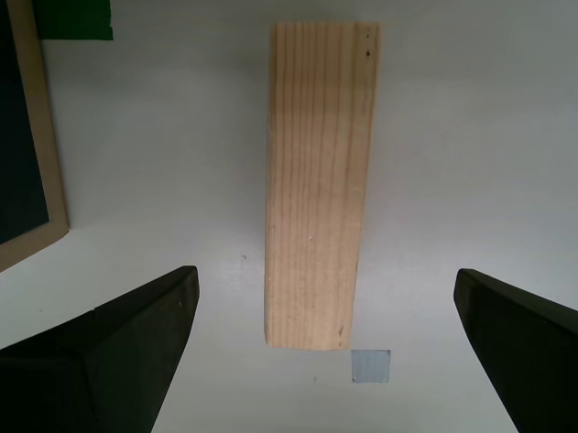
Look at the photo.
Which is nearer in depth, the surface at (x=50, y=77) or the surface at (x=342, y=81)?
the surface at (x=342, y=81)
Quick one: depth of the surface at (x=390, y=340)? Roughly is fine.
0.22 meters
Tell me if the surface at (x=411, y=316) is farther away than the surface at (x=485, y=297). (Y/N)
Y
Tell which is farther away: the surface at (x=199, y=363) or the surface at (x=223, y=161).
the surface at (x=199, y=363)
